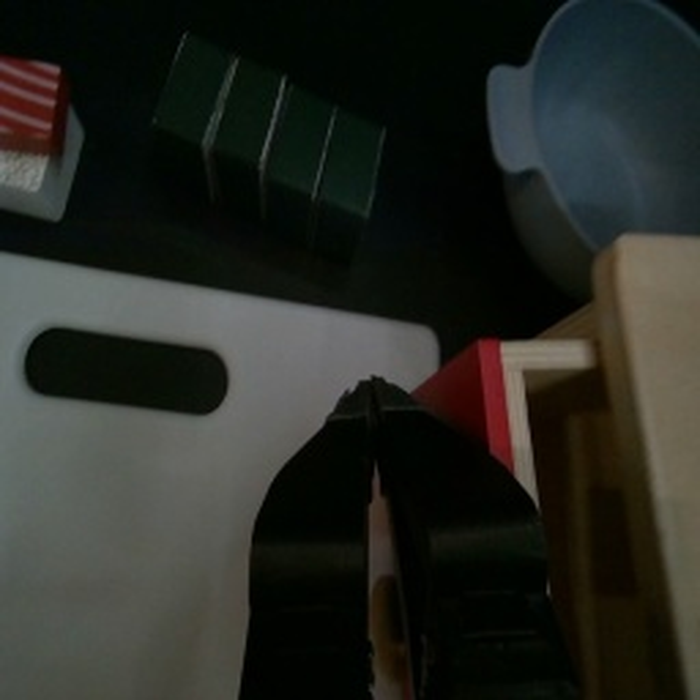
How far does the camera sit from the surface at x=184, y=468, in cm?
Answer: 20.5
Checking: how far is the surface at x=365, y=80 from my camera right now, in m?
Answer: 0.290
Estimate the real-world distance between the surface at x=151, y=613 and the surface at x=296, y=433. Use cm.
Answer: 8.9
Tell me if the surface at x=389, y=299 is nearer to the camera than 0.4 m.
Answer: yes
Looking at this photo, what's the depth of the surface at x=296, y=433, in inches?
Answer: 8.7
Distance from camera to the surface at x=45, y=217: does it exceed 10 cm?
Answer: yes
